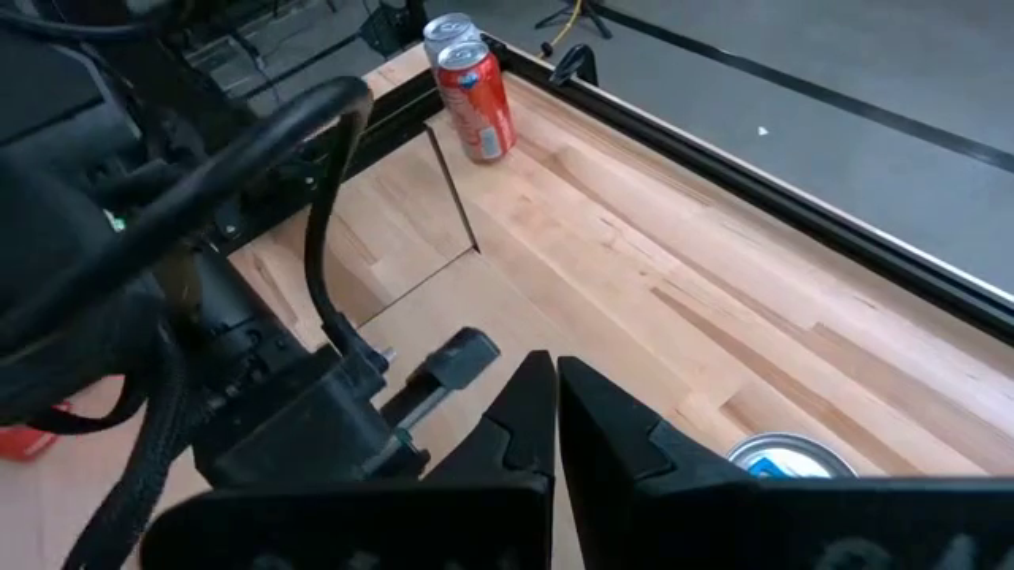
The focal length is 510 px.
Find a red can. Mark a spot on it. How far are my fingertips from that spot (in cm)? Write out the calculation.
Where the fingertips would meet: pixel (566, 371), depth ≈ 10.9 cm
Red can: pixel (469, 79), depth ≈ 52.2 cm
Ahead = object depth - fingertip depth = 52.2 - 10.9 = 41.3 cm
Right of the fingertips ≈ -5.9 cm
Down from the fingertips ≈ -22.7 cm
Straight-line distance = √(ahead² + right² + down²) = √(41.3² + (-5.9)² + (-22.7)²) = 47.5 cm
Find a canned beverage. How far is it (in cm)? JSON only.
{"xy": [449, 30], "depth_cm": 56.9}
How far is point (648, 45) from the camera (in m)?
2.223
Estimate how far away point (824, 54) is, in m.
1.954
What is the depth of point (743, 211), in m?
0.490
